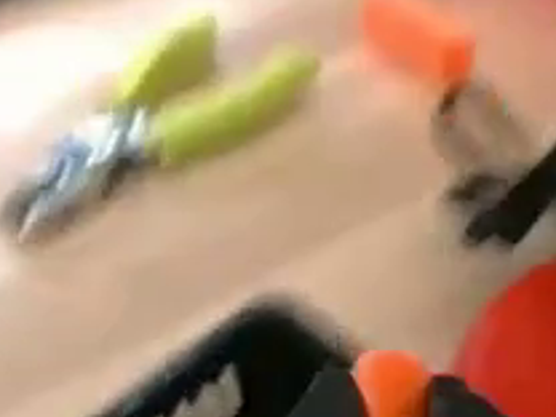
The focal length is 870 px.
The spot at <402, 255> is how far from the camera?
299 millimeters
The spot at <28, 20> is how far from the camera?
438 millimeters
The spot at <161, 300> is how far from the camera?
291 millimeters
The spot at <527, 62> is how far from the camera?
384 millimeters
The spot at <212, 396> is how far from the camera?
203 millimeters
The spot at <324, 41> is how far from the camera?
408 millimeters
